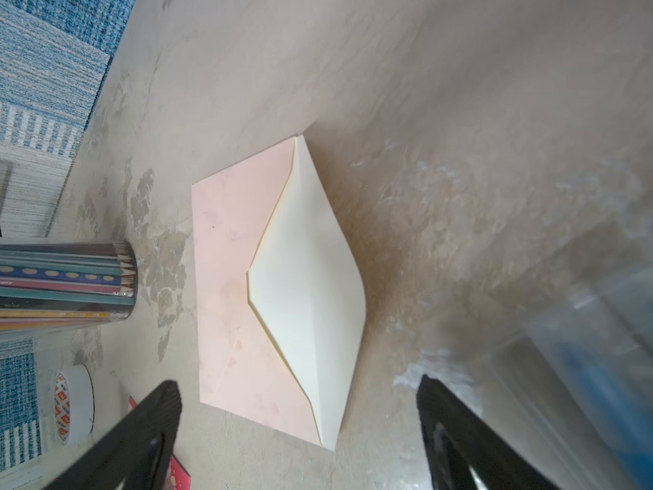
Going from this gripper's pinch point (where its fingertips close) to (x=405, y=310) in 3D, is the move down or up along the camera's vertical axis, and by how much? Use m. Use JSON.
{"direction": "up", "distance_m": 0.022}

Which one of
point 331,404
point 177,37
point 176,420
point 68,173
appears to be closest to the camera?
point 176,420

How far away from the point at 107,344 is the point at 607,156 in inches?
17.23

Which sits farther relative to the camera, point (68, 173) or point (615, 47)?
point (68, 173)

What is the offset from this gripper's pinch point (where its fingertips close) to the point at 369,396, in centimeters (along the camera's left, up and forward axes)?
(-3.1, -1.8, 4.1)

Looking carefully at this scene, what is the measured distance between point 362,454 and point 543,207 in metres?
0.13

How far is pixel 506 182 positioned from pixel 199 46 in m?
0.24

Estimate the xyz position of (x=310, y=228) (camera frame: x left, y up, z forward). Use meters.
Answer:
(0.010, 0.008, 0.155)

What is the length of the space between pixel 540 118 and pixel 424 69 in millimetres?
48

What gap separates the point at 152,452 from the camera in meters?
0.08

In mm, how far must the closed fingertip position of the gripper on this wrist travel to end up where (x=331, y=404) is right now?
61

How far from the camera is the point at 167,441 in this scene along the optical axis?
8.3cm

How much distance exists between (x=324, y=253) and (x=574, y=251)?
0.317ft

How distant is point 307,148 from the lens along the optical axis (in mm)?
156

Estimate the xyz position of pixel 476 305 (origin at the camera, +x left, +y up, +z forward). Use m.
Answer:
(-0.057, -0.022, 0.113)

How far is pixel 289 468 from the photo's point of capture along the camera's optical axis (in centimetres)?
16.1

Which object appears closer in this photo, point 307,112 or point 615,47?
point 615,47

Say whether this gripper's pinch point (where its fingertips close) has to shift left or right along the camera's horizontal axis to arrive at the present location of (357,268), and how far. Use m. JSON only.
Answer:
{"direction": "right", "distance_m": 0.025}

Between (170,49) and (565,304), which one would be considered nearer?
(565,304)

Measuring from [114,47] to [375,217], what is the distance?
0.44 meters

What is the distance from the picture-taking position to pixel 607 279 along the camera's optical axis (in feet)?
0.30

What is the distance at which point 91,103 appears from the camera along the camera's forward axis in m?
0.38

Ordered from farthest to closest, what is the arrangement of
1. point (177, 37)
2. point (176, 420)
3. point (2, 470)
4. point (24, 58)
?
point (2, 470), point (24, 58), point (177, 37), point (176, 420)

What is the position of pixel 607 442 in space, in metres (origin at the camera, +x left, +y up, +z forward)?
(-0.086, -0.057, 0.094)

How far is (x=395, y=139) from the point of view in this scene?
13.0 cm

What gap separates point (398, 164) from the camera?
129mm

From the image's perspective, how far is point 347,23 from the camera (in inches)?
5.64
